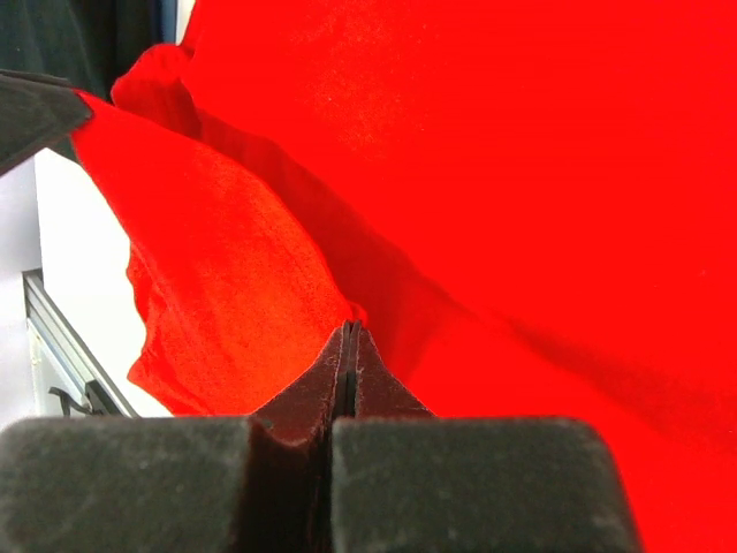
> Depth to point 388,472, please. Round it.
0.03 metres
> Give the range difference of point 394,322 relative to point 665,23. Round it.
0.08 metres
> I'd like the distance from the camera to point 5,365. Round it.
0.62 metres
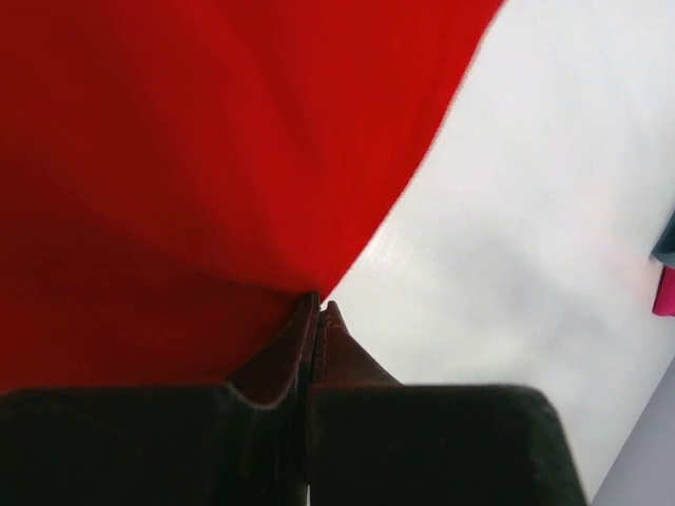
> Depth to point 416,241, please. Round it.
0.24 metres
> I'd like the distance from the camera to point 402,280. Round it.
0.25 metres
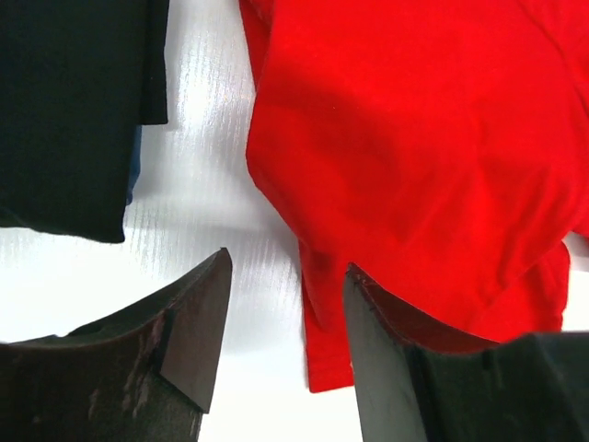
> Depth to point 273,303, please. Round it.
0.19 metres
> I'd like the distance from the camera to point 338,125. Round it.
0.14 metres
